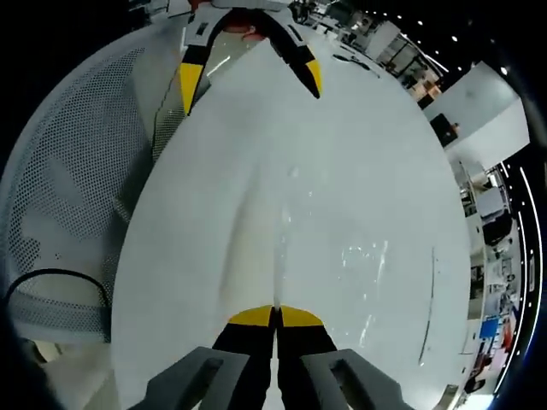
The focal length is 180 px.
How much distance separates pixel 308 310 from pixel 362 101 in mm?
550

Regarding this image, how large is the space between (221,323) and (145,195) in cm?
16.1

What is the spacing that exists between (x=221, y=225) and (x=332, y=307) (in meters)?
0.163

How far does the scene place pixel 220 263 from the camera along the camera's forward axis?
0.568ft

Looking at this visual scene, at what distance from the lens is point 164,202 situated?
6.69 inches

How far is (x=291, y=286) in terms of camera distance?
0.620 ft

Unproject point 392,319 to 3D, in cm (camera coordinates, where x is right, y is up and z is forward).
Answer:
(19.9, -17.0, 22.1)

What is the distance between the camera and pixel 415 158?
41.8 centimetres

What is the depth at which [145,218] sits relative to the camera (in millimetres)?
158

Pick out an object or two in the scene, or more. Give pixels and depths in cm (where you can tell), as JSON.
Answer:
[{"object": "bag", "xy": [359, 256], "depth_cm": 23.0}, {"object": "table", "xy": [213, 171], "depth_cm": 19.8}, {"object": "white mesh chair", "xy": [68, 171]}, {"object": "black cable", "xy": [53, 272]}]

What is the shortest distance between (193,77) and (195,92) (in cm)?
1.5

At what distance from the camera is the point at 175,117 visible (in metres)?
0.209

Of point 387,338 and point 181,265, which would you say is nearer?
point 181,265

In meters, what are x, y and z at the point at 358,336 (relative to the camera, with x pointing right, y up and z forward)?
(0.118, -0.166, 0.194)

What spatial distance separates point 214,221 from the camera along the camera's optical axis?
0.601 ft

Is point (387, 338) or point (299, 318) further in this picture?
point (387, 338)

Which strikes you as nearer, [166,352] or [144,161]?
[166,352]

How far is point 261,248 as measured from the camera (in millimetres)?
191
